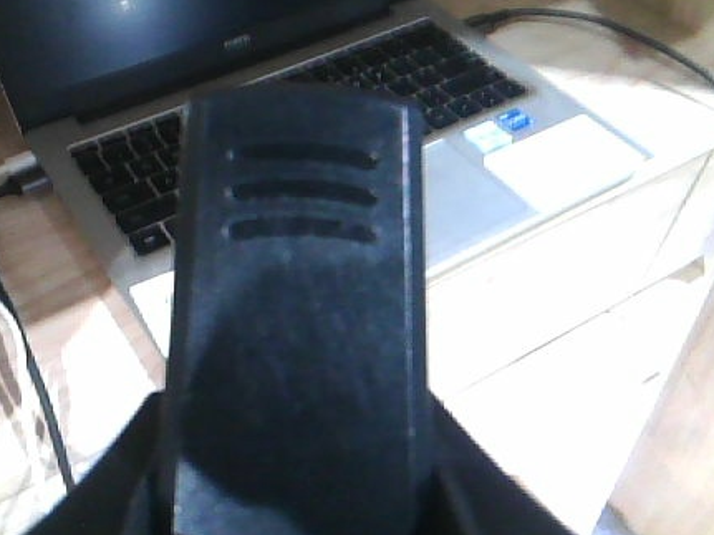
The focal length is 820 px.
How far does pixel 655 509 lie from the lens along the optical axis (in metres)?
1.051

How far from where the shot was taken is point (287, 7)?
1.858 ft

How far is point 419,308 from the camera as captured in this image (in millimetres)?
102

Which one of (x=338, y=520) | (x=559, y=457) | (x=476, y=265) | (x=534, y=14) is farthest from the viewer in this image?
(x=559, y=457)

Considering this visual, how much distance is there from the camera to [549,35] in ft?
2.006

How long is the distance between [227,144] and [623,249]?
0.504 metres

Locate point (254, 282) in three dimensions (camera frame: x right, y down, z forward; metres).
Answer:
(-0.013, 0.002, 0.099)

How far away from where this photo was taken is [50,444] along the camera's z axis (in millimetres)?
364

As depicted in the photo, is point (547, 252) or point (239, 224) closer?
point (239, 224)

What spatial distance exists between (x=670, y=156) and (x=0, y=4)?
0.419 metres

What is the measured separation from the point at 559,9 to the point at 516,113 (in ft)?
0.531

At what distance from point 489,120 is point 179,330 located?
1.471 ft

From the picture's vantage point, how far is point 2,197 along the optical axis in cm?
47.6

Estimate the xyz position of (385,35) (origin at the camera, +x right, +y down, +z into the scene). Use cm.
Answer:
(2.0, -16.7, 58.5)

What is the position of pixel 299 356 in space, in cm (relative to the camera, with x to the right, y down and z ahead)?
(-0.7, 1.1, 9.7)

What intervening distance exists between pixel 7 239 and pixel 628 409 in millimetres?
604

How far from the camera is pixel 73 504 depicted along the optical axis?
8.4 cm

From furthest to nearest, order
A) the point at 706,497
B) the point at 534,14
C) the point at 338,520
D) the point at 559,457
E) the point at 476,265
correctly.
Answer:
1. the point at 706,497
2. the point at 559,457
3. the point at 534,14
4. the point at 476,265
5. the point at 338,520

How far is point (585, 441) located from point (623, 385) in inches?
3.23

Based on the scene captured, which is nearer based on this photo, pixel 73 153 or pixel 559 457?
pixel 73 153

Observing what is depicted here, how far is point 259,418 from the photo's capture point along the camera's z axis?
0.094 metres

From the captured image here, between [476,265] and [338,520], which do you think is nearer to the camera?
[338,520]

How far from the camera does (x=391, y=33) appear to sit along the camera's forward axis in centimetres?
58.6
